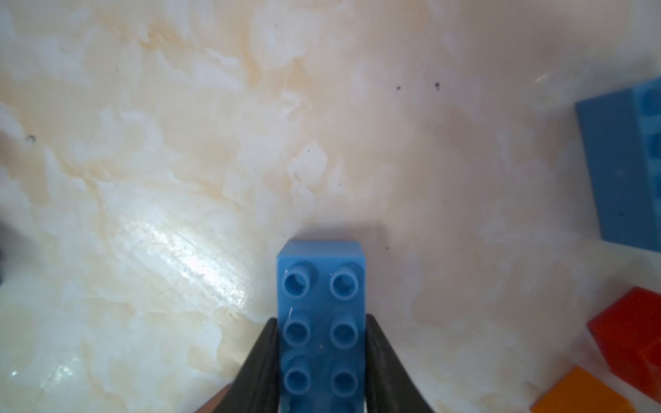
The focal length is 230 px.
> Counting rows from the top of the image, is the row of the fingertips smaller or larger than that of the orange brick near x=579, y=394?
Smaller
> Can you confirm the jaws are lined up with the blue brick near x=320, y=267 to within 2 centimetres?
Nope
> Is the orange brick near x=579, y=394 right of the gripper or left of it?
Right
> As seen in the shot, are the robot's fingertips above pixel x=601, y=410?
Yep
